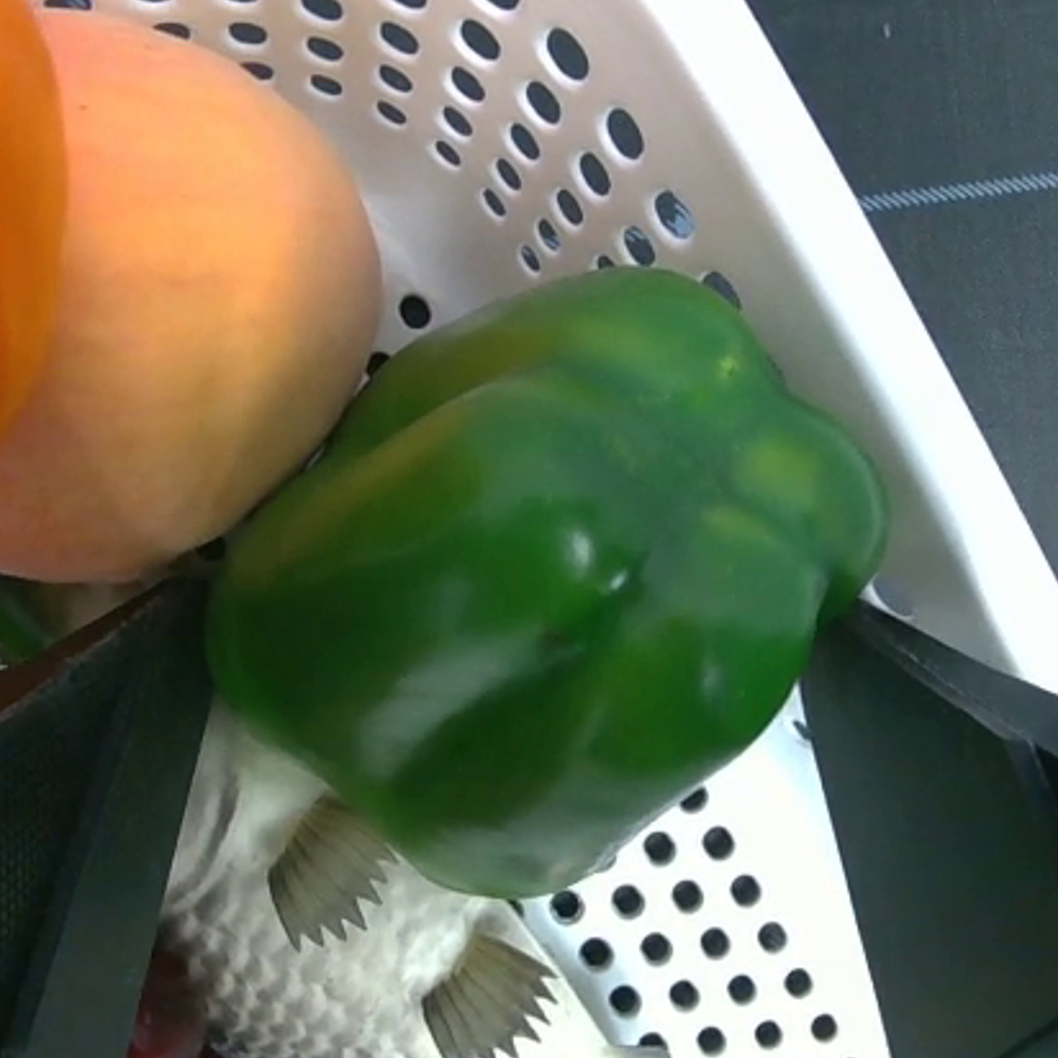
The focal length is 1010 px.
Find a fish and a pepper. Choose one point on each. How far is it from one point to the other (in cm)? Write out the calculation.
Fish: pixel (340, 971), depth ≈ 15.3 cm
Pepper: pixel (540, 589), depth ≈ 9.9 cm
Difference in the image plane ≈ 7.1 cm
Depth difference = 15.3 − 9.9 = 5.4 cm
Total distance = √(difference in the image plane² + depth difference²) = √(7.1² + 5.4²) = 8.9 cm
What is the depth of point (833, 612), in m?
0.122
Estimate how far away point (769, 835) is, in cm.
20.3
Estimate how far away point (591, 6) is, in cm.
11.6
